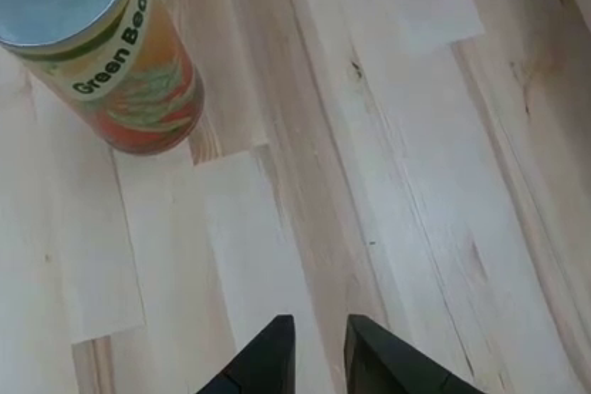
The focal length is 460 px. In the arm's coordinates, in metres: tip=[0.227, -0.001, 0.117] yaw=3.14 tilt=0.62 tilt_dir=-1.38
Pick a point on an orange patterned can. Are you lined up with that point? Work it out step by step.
Orange patterned can: pixel (100, 47)
Where the gripper would land if lowered straight down: (335, 357)
Error right in the image: about -0.083 m
Error up in the image: about 0.112 m
Image right, in the arm's axes = (cos(yaw), sin(yaw)) = (cos(3.14), sin(3.14)) = (-1.000, 0.002)
Image up, in the arm's axes = (-sin(yaw), cos(yaw)) = (-0.002, -1.000)
Move = error right * image right + error up * image up = -0.083 * (-1.000, 0.002) + 0.112 * (-0.002, -1.000) = (0.083, -0.112) m
New position = tip + move = (0.227, -0.001) + (0.083, -0.112) = (0.310, -0.113) m
Length of the move = sqrt(0.083^2 + (-0.112)^2) = 0.139 m
Lined up (within 0.02 m)? 0.139 >= 0.02, so no
